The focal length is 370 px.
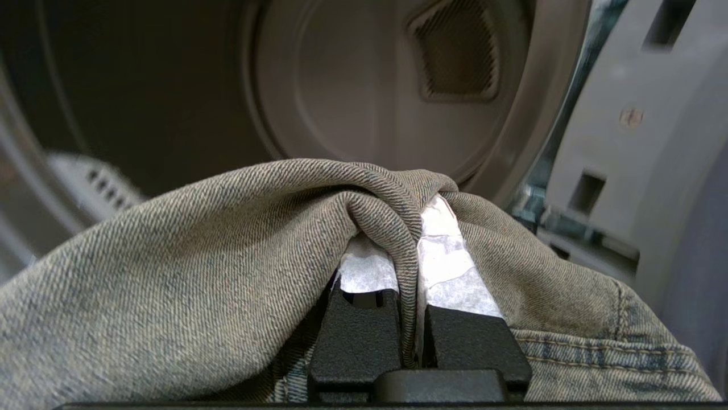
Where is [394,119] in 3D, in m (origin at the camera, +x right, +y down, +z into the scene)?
(0.062, -0.195, 0.826)

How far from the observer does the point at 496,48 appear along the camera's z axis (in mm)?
746

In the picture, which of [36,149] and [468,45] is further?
[468,45]

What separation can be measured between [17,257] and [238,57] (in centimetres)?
58.6

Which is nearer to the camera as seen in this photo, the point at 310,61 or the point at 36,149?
the point at 36,149

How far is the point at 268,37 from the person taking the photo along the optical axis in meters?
0.815

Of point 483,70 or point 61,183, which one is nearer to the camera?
point 61,183

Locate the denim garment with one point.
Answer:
[170,285]

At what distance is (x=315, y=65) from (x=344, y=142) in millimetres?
182

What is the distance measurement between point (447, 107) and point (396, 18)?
21.6 cm

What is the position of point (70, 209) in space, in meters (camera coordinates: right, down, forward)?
(-0.241, 0.002, 0.298)

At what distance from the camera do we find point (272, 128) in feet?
2.797

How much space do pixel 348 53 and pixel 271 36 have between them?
174mm

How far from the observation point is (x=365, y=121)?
2.766 ft

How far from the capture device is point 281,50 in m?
0.830

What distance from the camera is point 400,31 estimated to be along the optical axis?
786mm

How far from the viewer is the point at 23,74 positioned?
30.9 cm

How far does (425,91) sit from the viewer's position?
0.798 meters
